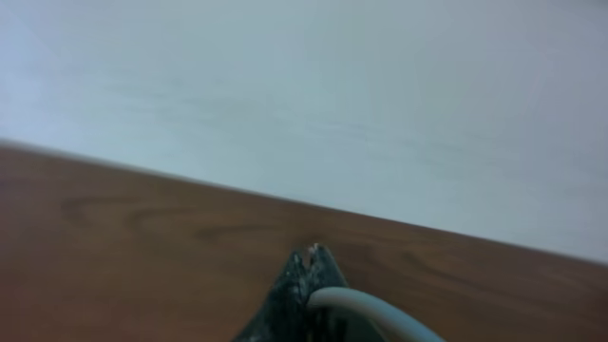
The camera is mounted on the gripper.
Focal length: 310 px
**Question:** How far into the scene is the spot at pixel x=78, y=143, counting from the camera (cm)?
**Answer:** The spot at pixel x=78, y=143 is at a depth of 48.6 cm.

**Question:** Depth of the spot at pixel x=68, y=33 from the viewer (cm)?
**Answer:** The z-distance from the camera to the spot at pixel x=68, y=33 is 38.9 cm.

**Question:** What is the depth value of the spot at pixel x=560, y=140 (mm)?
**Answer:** The spot at pixel x=560, y=140 appears at a camera distance of 411 mm.

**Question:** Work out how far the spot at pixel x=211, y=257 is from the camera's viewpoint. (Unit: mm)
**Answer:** The camera is separated from the spot at pixel x=211, y=257 by 409 mm.

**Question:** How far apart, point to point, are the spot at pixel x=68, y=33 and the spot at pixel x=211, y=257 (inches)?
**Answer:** The estimated distance from the spot at pixel x=211, y=257 to the spot at pixel x=68, y=33 is 13.4 in.

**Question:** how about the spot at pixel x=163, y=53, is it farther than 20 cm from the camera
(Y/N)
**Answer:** Y.

